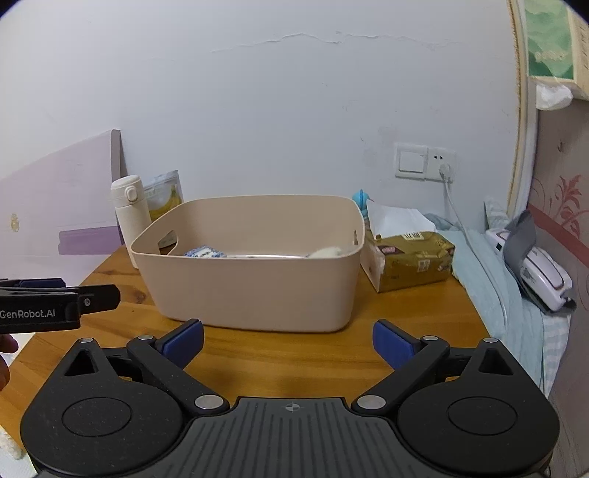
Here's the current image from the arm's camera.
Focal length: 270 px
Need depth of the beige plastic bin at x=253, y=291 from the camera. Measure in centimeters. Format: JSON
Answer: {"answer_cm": 29.4}
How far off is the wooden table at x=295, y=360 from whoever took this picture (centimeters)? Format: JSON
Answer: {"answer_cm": 30.3}
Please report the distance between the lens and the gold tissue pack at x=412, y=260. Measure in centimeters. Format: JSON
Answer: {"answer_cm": 37.0}
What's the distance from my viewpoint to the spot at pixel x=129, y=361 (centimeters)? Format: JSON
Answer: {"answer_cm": 7.6}
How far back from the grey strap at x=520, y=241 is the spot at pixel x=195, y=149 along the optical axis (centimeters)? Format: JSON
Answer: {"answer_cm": 25.2}
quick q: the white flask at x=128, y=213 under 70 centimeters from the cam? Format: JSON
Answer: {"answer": true}
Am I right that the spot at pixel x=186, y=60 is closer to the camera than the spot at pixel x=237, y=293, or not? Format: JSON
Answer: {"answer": false}
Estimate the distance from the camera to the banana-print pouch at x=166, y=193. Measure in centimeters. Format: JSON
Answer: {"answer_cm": 54.7}
